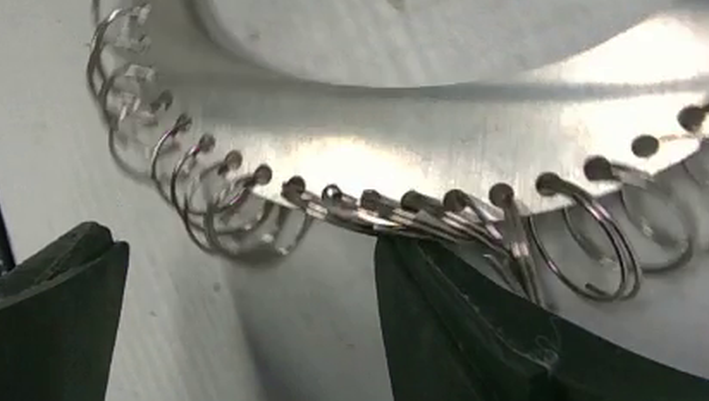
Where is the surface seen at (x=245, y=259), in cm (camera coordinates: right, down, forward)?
(-2.5, 1.3, 17.1)

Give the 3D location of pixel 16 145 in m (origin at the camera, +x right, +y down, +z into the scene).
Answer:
(-0.096, -0.015, 0.202)

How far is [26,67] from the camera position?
0.200 metres

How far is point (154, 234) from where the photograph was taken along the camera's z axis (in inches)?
7.15

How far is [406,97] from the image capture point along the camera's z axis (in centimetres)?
15.4

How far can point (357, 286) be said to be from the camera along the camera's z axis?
0.525 ft

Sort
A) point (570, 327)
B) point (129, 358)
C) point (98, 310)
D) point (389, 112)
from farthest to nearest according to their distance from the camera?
point (129, 358)
point (389, 112)
point (98, 310)
point (570, 327)

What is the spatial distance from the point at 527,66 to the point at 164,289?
99 millimetres

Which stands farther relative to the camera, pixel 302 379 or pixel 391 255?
pixel 302 379

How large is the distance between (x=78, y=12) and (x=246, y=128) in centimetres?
6.6

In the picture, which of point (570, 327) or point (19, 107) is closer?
point (570, 327)

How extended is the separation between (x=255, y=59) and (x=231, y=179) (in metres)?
0.028

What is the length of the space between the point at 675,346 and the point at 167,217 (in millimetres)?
111

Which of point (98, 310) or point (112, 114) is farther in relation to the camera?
point (112, 114)

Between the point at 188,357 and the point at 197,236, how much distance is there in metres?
0.029

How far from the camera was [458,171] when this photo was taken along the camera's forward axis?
0.148m

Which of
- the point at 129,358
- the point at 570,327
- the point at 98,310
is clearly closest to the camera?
the point at 570,327

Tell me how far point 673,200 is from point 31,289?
0.106 m

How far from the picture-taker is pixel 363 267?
15.9 cm

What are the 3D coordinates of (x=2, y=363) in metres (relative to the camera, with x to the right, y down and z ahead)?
(-0.040, 0.019, 0.081)

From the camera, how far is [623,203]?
0.139 metres

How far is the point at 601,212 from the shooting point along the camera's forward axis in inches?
5.49

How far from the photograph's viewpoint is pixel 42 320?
0.095 meters
